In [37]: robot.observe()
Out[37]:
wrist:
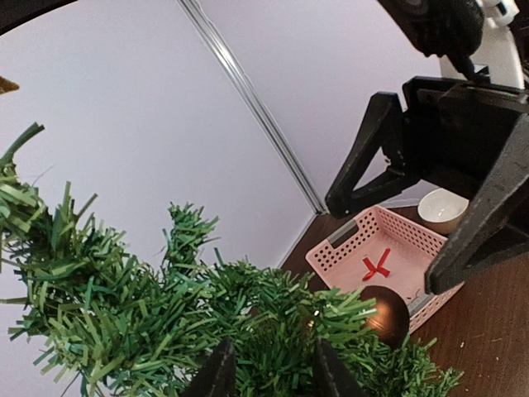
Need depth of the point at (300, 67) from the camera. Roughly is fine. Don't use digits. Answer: Six hundred sixty-two millimetres.
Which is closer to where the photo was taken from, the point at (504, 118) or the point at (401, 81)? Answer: The point at (504, 118).
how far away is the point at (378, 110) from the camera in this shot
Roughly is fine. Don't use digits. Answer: One hundred forty-five millimetres.
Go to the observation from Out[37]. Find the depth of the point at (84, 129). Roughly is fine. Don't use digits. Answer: Four hundred ninety-nine millimetres.
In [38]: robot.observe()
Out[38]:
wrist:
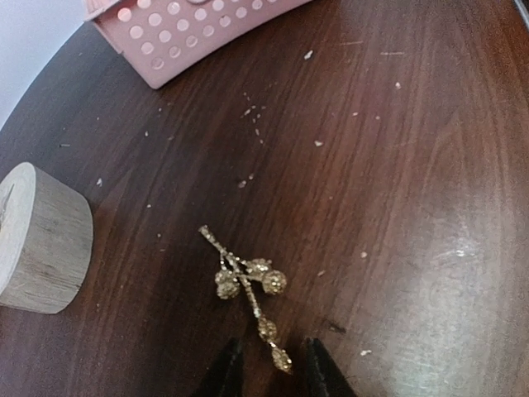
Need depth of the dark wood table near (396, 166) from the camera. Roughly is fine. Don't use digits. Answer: One hundred twenty-five millimetres.
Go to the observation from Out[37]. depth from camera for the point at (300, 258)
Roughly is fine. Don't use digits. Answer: Seven hundred sixty-eight millimetres.
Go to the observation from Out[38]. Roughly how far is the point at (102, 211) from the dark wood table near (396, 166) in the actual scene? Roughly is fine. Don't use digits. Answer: One hundred seventy-eight millimetres.
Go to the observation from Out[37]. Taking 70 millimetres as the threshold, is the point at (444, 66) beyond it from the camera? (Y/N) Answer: Y.
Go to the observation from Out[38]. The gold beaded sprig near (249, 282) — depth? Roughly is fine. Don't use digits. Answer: One hundred nineteen millimetres.
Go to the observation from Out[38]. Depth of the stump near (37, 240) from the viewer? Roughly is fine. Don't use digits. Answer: One hundred twelve millimetres.
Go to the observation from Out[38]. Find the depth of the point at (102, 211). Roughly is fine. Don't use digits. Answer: One hundred sixty millimetres.
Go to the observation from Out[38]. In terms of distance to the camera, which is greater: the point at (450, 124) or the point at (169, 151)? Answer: The point at (169, 151).
